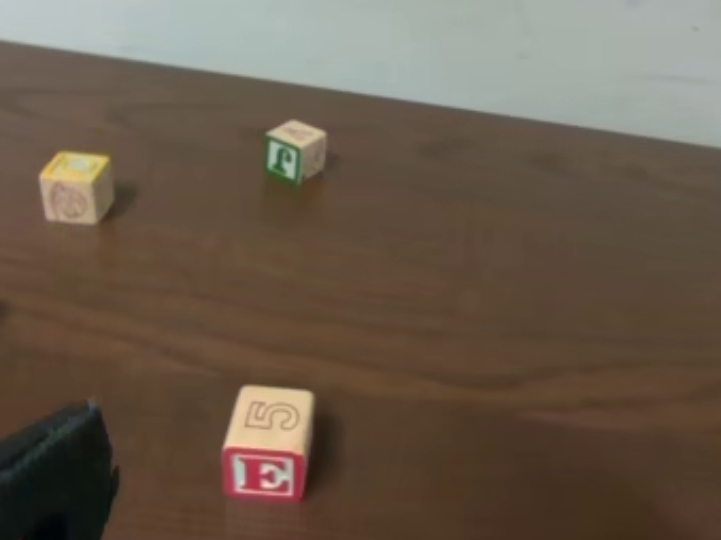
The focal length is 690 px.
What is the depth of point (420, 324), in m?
0.370
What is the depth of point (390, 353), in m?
0.348
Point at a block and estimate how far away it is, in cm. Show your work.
Location: (264, 458)
Opposite edges: (262, 499), (272, 388)
Span in pixels = sqrt((272 - 262)^2 + (499 - 388)^2) = 111 px
True span: about 4.1 cm
Distance from the camera = focal length * true span / span in pixels = 690 * 4.1 / 111 = 25.5 cm
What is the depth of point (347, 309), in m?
0.372
